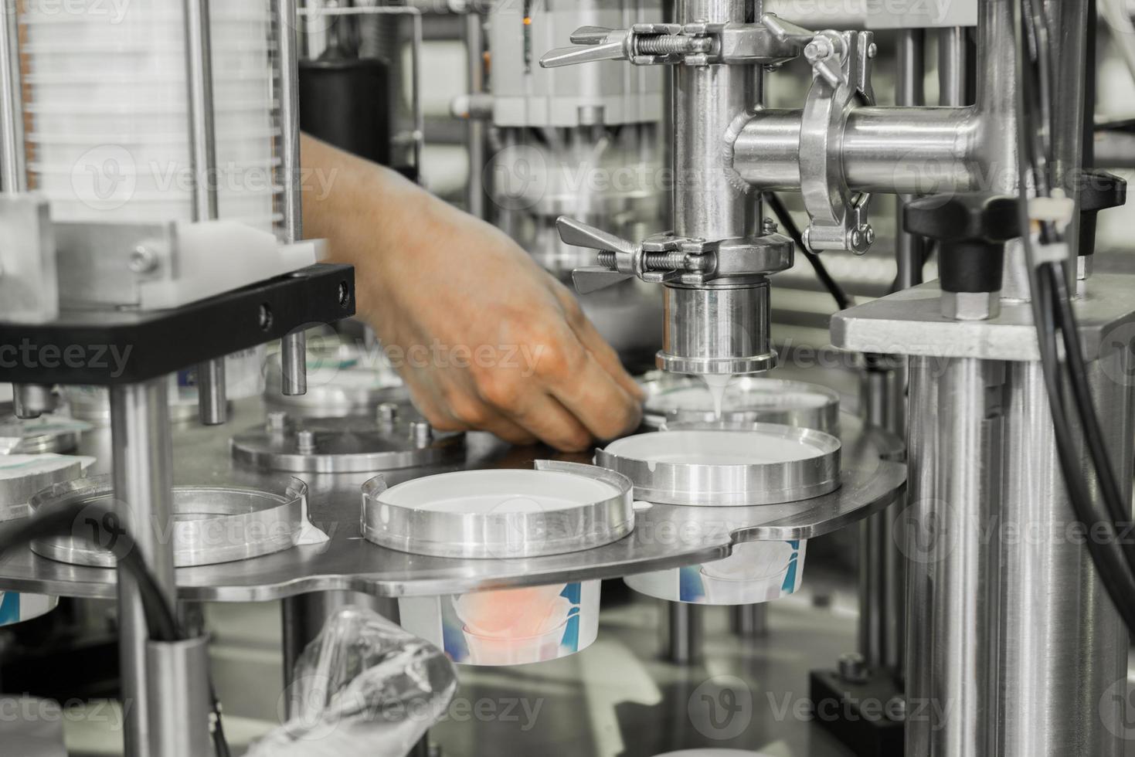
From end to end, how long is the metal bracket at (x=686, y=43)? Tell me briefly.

About 0.122 metres, I think.

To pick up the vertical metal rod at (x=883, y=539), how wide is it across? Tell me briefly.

The vertical metal rod at (x=883, y=539): about 0.021 metres.

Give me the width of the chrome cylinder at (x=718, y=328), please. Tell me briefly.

I'd put it at 0.051 metres.

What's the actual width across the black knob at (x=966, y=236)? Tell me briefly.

I'd estimate 0.045 metres.

